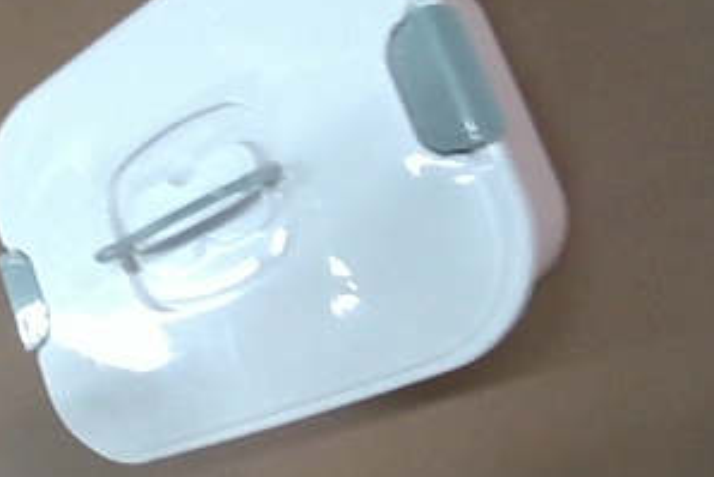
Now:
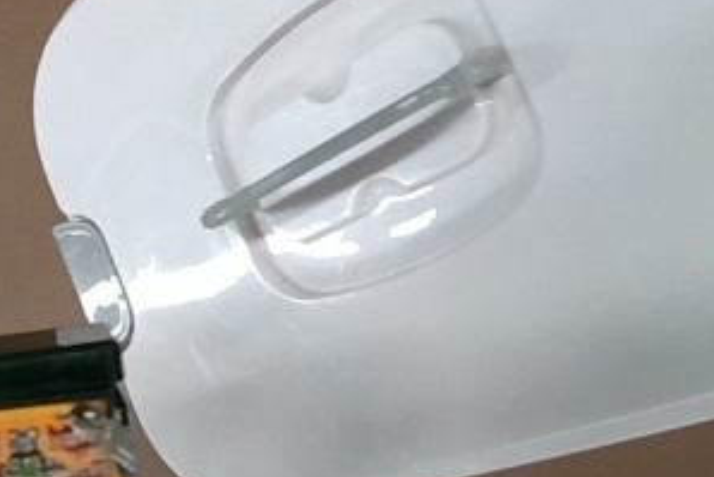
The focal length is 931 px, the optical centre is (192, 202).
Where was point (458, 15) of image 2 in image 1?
[256, 140]
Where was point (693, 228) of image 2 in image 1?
[370, 278]
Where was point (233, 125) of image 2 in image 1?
[123, 196]
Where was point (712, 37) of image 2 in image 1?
[380, 170]
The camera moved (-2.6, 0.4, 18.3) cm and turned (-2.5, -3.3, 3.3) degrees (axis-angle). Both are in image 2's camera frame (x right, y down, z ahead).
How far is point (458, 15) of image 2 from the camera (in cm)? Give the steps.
Match in image 1: (256, 140)
Lens distortion: small
Corrected for the turn = (256, 140) rotated by (2.5, 3.3, -3.3) degrees = (306, 93)
Shift in x = 306 - 458 = -152 px
Pixels from centre = 306 - 192 = 114 px
Depth = (focal length * move right - pixels from centre * move ahead) / shift = (931 * (-2.6) - 114 * 18.3) / (-152) = (-2420.6 - 2086.2) / (-152) = -4506.8 / (-152) = 29.7 cm
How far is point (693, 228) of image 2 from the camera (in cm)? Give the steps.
Match in image 1: (370, 278)
Lens distortion: small
Corrected for the turn = (370, 278) rotated by (2.5, 3.3, -3.3) degrees = (429, 226)
Shift in x = 429 - 693 = -264 px
Pixels from centre = 429 - 192 = 237 px
Depth = (focal length * move right - pixels from centre * move ahead) / shift = (931 * (-2.6) - 237 * 18.3) / (-264) = (-2420.6 - 4337.1) / (-264) = -6757.7 / (-264) = 25.6 cm
